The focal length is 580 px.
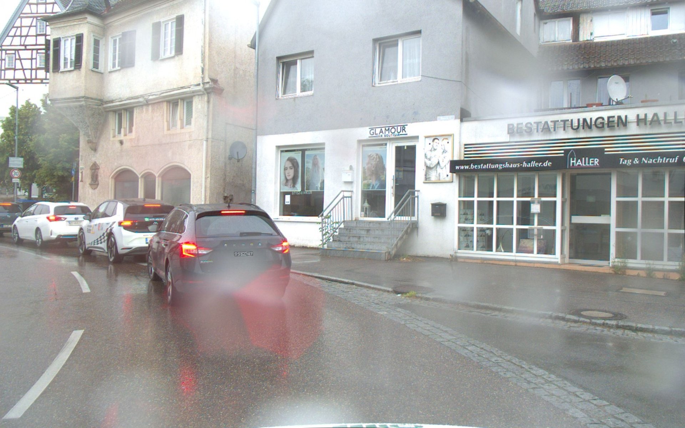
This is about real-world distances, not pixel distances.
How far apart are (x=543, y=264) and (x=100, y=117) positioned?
814 inches

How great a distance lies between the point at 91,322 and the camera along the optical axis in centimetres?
746

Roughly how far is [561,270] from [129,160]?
18.9m

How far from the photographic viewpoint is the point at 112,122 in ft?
85.5

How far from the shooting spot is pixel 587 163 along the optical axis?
13.3 meters

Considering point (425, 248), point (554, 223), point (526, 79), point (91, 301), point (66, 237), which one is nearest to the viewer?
point (91, 301)

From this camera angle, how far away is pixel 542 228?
1424cm

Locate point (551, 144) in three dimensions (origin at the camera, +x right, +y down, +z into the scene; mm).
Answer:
(5106, -1572, 14503)

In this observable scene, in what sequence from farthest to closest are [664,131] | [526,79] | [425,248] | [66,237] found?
[526,79] > [66,237] > [425,248] > [664,131]

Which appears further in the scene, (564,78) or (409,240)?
(564,78)

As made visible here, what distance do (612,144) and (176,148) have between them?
16.1 metres

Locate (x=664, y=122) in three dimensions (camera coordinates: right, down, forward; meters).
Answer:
(7.12, -1.88, 12.97)

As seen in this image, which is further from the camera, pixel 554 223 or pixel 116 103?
pixel 116 103

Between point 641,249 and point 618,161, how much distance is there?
195 centimetres

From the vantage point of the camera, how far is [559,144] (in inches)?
566

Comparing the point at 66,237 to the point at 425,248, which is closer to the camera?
the point at 425,248

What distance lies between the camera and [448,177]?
15921 millimetres

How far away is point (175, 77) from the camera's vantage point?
74.7 ft

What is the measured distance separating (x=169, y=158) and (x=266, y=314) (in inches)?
654

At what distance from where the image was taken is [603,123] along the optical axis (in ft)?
45.1

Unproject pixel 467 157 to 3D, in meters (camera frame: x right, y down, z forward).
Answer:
(3.33, -1.42, 16.04)

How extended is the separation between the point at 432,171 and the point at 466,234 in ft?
6.57

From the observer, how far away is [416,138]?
16714 mm
